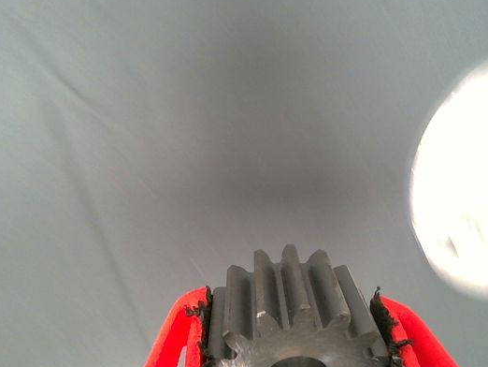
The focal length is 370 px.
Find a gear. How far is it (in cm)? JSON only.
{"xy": [296, 343], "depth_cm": 7.5}
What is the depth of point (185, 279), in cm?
21.7
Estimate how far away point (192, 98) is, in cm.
17.4
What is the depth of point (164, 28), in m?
0.160
